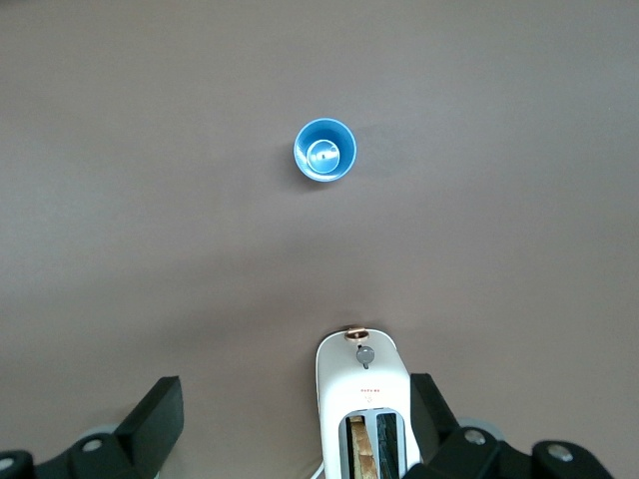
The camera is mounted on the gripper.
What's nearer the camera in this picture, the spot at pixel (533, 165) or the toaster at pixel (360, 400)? toaster at pixel (360, 400)
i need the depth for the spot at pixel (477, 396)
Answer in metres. 0.681
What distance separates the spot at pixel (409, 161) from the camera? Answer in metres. 0.623
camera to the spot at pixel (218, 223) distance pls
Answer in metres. 0.633
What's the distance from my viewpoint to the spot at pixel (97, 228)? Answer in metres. 0.631
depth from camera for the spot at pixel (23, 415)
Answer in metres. 0.677
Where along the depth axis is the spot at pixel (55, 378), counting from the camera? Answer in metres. 0.669
